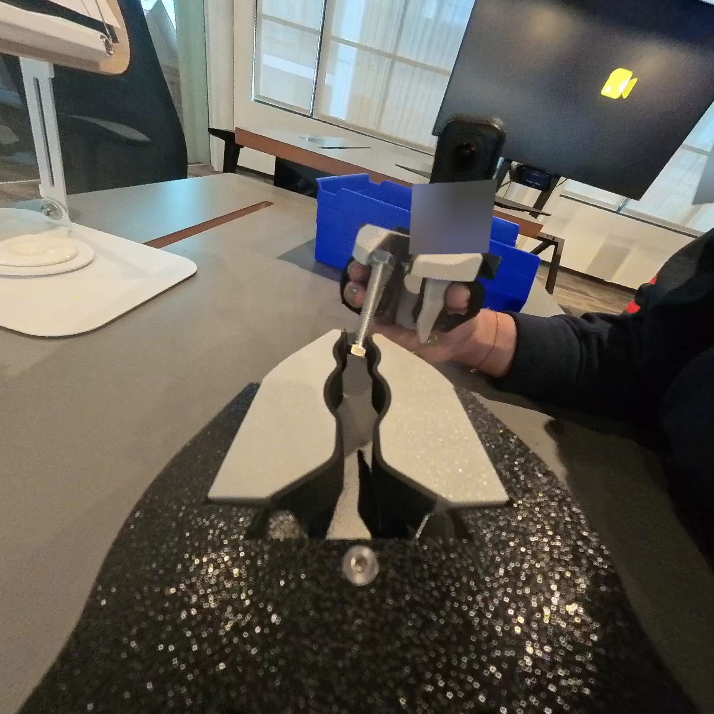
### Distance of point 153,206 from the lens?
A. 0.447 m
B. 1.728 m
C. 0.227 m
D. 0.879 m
A

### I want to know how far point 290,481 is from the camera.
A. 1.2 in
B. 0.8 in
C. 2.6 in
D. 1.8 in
C

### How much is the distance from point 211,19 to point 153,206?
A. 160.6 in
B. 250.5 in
A

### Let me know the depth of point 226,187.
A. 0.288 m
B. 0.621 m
B

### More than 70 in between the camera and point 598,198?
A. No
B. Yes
B

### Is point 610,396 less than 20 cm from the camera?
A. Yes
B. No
B

